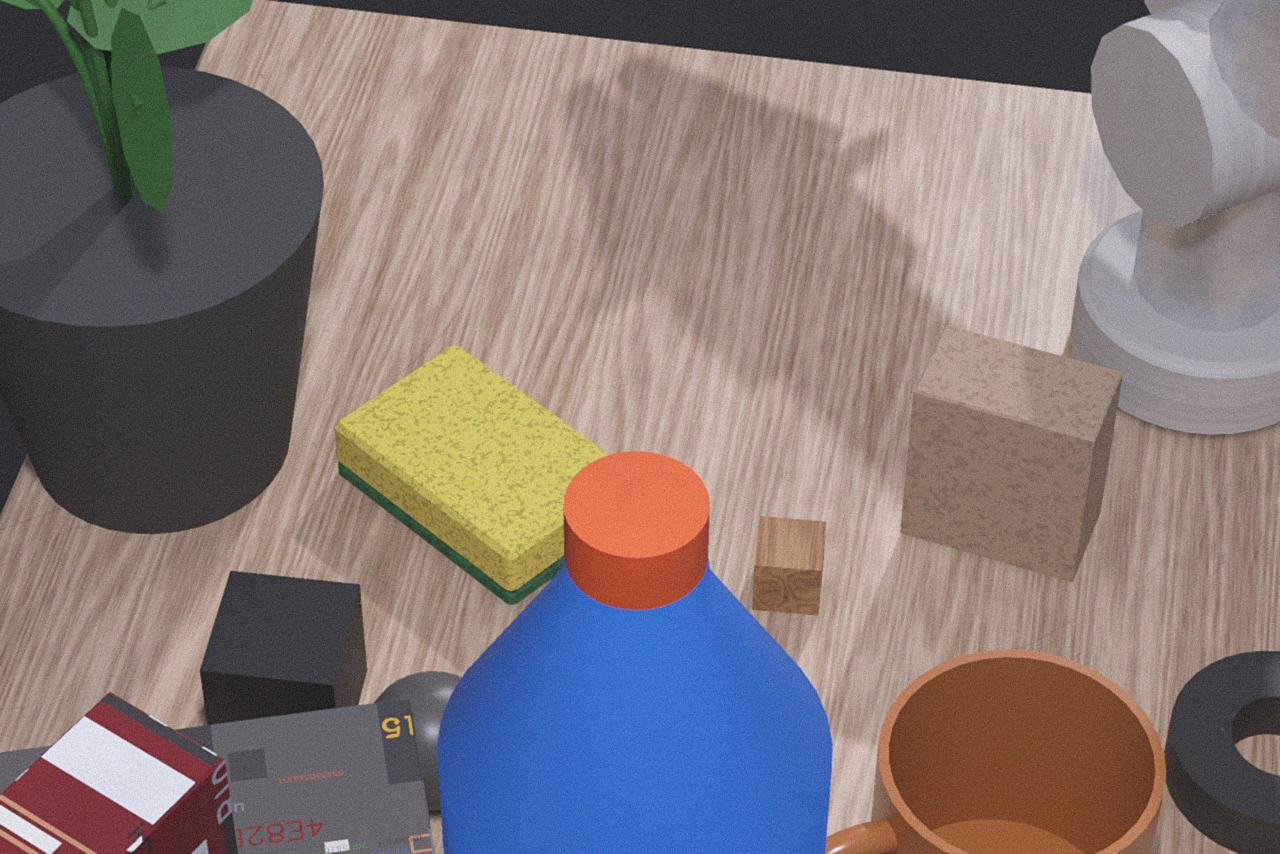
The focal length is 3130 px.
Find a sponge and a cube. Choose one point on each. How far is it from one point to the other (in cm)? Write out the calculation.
Sponge: pixel (468, 469), depth: about 104.2 cm
Cube: pixel (283, 648), depth: about 96.5 cm
Gap in the image plane: about 7.6 cm
Depth gap = 104.2 - 96.5 = 7.7 cm
Total distance = sqrt(gap in the image plane^2 + depth gap^2) = sqrt(7.6^2 + 7.7^2) = 10.8 cm
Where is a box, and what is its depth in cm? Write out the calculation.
Location: (1009, 452)
Opposite edges: (910, 427), (1105, 479)
Span in the image = sqrt((1105 - 910)^2 + (479 - 427)^2) = 202 px
True span: about 6.7 cm
Distance = focal length * true span / span in the image = 3130 * 6.7 / 202 = 103.8 cm
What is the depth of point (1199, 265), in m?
1.057
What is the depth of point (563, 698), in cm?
65.5
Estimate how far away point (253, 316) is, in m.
0.986
